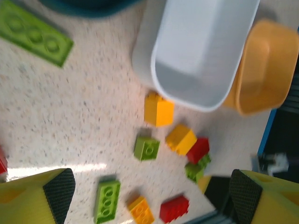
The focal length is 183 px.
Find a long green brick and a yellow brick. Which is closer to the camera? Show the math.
Long green brick: pixel (35, 39), depth ~ 17.1 cm
Yellow brick: pixel (159, 109), depth ~ 25.5 cm
Comparison: 17.1 < 25.5
Closer: long green brick
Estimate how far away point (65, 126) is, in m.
0.217
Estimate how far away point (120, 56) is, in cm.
23.6
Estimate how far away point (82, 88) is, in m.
0.217
